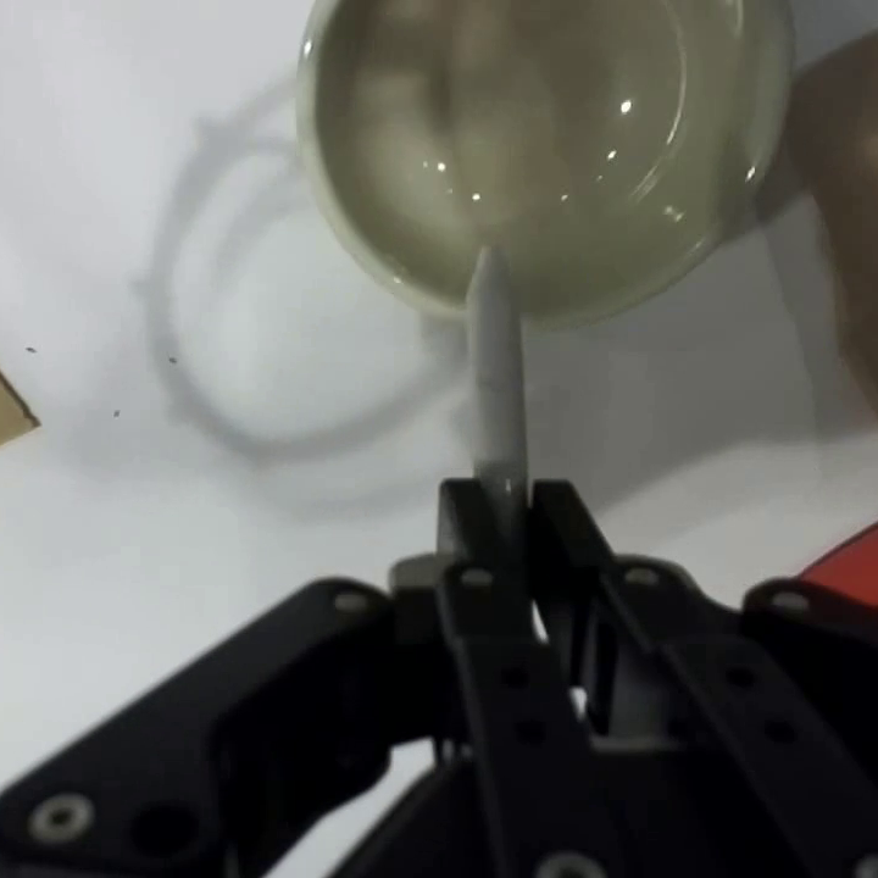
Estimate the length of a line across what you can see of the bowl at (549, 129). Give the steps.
True size ~ 13.6 cm
Edges: (303, 162), (770, 162)
Apparent size = 770 - 303 = 467 px
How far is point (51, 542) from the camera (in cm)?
41.6
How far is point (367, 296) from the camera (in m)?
0.34
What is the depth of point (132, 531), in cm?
41.0
